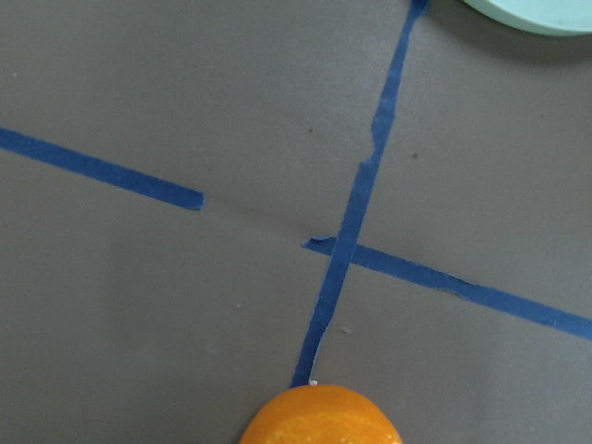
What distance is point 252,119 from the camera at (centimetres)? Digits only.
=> 21.0
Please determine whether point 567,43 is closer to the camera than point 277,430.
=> no
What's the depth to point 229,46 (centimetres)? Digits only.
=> 21.2
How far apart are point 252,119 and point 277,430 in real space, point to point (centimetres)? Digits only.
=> 13.8
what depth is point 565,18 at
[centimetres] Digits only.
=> 22.0
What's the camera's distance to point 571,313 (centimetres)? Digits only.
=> 21.7
